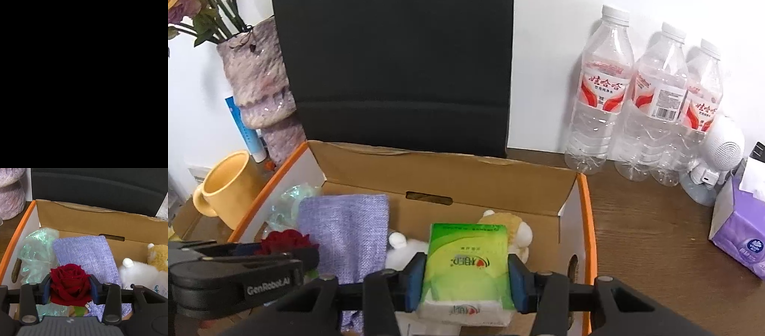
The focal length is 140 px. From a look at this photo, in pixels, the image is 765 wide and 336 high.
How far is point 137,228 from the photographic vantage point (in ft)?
0.929

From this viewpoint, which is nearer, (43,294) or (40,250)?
(43,294)

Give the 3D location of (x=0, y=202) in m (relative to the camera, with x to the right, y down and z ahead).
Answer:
(-0.183, -0.108, 0.259)

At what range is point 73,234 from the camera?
0.296m

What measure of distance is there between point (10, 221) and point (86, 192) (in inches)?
7.71

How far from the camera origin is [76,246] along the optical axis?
0.199m

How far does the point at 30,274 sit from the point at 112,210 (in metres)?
0.181

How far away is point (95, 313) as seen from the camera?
17.4 cm

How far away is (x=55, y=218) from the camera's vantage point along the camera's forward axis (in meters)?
0.273

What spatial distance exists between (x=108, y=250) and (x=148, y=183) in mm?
142

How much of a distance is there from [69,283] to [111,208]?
183 millimetres

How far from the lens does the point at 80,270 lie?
5.67 inches

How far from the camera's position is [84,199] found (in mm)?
247

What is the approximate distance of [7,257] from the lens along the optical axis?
6.33 inches

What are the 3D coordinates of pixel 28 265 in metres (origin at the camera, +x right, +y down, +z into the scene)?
(-0.074, 0.019, 0.177)

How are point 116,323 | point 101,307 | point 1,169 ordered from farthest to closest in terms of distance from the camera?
point 1,169 → point 101,307 → point 116,323

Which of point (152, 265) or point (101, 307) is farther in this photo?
point (152, 265)

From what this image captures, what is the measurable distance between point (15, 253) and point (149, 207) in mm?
255

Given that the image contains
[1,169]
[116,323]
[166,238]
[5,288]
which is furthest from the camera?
[166,238]

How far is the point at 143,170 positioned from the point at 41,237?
20.1 cm

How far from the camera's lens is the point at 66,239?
0.202 meters

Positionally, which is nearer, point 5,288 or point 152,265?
point 5,288

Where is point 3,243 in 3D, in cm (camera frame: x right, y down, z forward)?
(-16.7, -1.7, 26.1)
